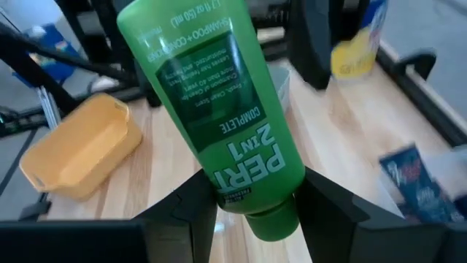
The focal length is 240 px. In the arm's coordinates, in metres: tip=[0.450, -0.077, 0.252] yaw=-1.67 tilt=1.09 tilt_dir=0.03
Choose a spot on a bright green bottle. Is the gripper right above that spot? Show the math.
Bright green bottle: pixel (220, 109)
Going straight down, the gripper lands at: (256, 173)
Gap right in the picture ≈ -0.004 m
Gap up in the picture ≈ -0.004 m
Picture right, in the arm's axes = (cos(yaw), sin(yaw)) = (cos(-1.67), sin(-1.67)) = (-0.099, -0.995)
Picture up, in the arm's axes = (-sin(yaw), cos(yaw)) = (0.995, -0.099)
Move = gap right × picture right + gap up × picture up = -0.004 × (-0.099, -0.995) + (-0.004) × (0.995, -0.099) = (-0.004, 0.004) m
Target = tip + move = (0.450, -0.077) + (-0.004, 0.004) = (0.446, -0.073) m
Distance to move = √((-0.004)² + 0.004²) = 0.006 m
Lined up (within 0.02 m)? 0.006 < 0.02, so yes
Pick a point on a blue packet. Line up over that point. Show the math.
Blue packet: pixel (408, 175)
Going straight down, the gripper lands at: (256, 173)
Gap right in the picture ≈ 0.154 m
Gap up in the picture ≈ 0.084 m
Picture right, in the arm's axes = (cos(yaw), sin(yaw)) = (cos(-1.67), sin(-1.67)) = (-0.099, -0.995)
Picture up, in the arm's axes = (-sin(yaw), cos(yaw)) = (0.995, -0.099)
Move = gap right × picture right + gap up × picture up = 0.154 × (-0.099, -0.995) + 0.084 × (0.995, -0.099) = (0.068, -0.162) m
Target = tip + move = (0.450, -0.077) + (0.068, -0.162) = (0.518, -0.239) m
Distance to move = √(0.068² + (-0.162)²) = 0.176 m
Lined up to begin with (within 0.02 m)? 0.176 ≥ 0.02, so no
